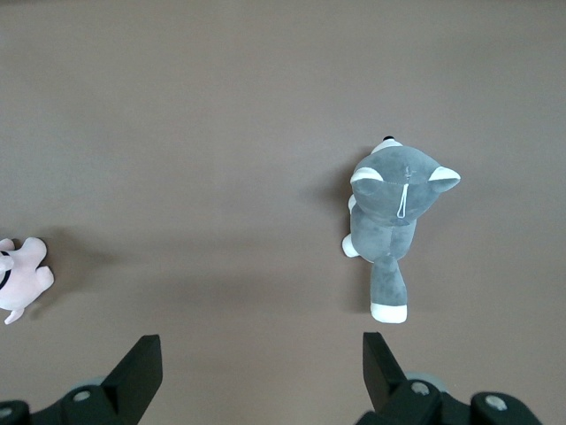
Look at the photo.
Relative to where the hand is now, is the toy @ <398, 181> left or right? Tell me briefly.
The answer is right.

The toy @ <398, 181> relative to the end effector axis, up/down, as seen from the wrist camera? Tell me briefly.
Target offset 6.8 cm up.

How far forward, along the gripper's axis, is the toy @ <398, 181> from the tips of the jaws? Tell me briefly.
Roughly 28.3 cm.

